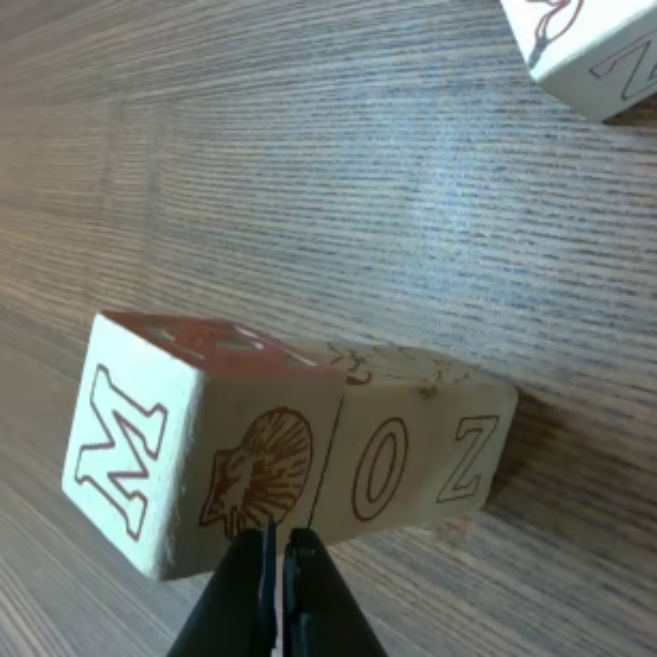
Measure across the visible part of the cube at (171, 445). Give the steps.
Physical size ≈ 3.9 cm
Edges: (74, 425), (319, 476)
Size in the image = √((319 - 74)² + (476 - 425)²) = 250 px
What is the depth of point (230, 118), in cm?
23.5
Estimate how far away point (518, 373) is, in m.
0.153
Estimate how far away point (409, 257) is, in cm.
17.7
